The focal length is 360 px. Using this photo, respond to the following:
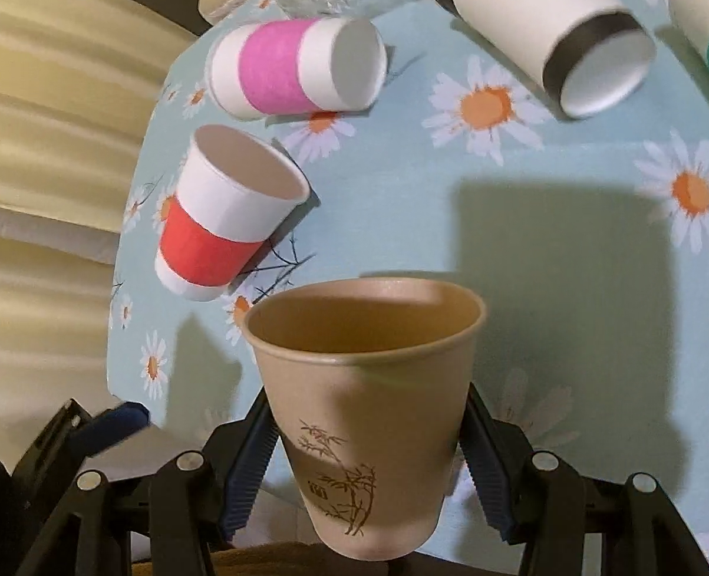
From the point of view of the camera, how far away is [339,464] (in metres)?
0.085

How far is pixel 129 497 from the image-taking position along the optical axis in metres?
0.063

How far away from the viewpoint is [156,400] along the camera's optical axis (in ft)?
0.963

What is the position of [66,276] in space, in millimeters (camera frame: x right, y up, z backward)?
(-670, 36, -643)

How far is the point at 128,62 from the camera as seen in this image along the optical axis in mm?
722

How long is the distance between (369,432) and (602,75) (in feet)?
0.484

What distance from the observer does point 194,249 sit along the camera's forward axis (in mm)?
185

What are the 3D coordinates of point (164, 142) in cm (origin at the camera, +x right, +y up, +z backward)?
(-23.2, 17.9, -37.2)

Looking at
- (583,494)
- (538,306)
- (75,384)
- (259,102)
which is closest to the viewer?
(583,494)

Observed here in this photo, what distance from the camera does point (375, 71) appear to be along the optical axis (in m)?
0.180

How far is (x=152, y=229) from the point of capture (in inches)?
13.44

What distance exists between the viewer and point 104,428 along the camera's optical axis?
0.471 feet

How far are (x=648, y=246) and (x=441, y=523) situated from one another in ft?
0.484

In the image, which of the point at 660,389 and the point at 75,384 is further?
the point at 75,384

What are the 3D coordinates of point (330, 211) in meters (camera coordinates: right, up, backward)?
(-0.013, 0.042, -0.198)

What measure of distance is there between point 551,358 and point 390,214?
101 millimetres

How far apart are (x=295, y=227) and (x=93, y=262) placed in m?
0.772

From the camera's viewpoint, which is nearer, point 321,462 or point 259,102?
point 321,462

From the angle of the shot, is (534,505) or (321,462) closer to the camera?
(534,505)

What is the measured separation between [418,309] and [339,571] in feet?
1.677

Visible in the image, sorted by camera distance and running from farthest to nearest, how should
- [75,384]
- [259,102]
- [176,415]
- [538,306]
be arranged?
1. [75,384]
2. [176,415]
3. [259,102]
4. [538,306]

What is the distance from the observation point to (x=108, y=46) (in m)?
0.657

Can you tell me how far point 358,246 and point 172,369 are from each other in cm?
20.7
